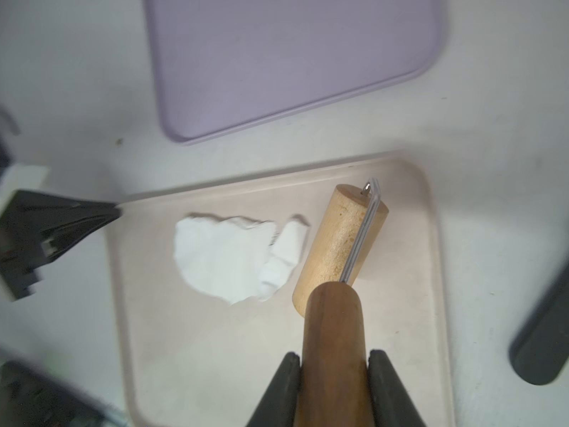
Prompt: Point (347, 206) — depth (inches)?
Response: approximately 5.7 in

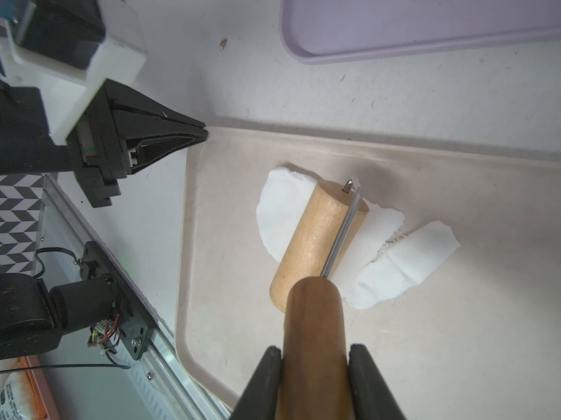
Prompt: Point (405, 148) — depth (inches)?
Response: approximately 6.4 in

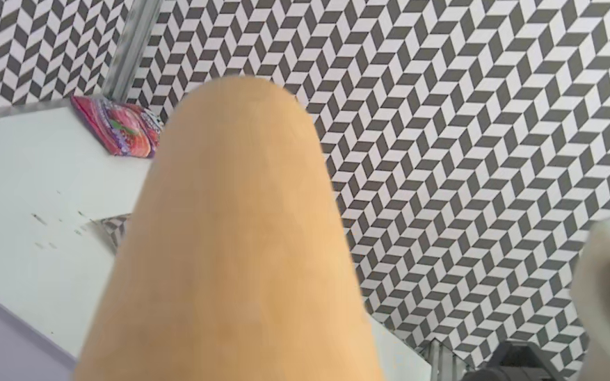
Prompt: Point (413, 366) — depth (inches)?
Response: approximately 30.2 in

